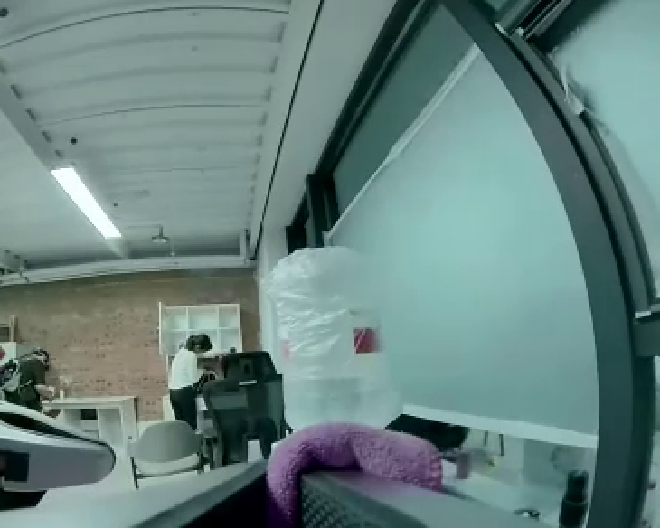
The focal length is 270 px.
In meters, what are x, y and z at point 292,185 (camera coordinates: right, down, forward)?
(-0.328, -0.714, 2.477)

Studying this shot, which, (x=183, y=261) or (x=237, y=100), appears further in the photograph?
(x=183, y=261)

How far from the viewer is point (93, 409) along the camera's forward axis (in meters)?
2.26

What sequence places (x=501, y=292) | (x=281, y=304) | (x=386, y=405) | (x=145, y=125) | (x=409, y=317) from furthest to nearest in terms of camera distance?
1. (x=145, y=125)
2. (x=409, y=317)
3. (x=501, y=292)
4. (x=281, y=304)
5. (x=386, y=405)

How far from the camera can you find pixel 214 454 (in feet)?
4.27

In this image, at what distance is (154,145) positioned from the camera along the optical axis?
6.330ft

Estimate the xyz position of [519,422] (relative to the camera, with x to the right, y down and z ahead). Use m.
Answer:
(0.589, 0.436, 0.666)

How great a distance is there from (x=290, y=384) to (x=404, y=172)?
3.564ft

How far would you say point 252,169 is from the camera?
2547mm

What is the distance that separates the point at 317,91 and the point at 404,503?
6.352ft

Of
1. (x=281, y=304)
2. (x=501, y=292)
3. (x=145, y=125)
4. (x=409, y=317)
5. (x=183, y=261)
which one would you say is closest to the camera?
(x=281, y=304)

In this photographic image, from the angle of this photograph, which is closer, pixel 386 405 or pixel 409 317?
pixel 386 405

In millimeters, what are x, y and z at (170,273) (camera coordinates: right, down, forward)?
(-2152, 69, 3375)

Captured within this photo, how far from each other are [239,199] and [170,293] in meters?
1.60

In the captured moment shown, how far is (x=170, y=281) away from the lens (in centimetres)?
334.3

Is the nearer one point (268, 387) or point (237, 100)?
point (268, 387)

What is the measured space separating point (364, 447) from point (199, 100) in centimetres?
220.7

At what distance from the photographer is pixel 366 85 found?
154.9 cm

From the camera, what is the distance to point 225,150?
2232 mm

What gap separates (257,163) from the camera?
8.174 feet

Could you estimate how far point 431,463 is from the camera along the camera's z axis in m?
0.09

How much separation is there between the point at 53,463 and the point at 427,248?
121.7 cm

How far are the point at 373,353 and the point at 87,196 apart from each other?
8.023ft
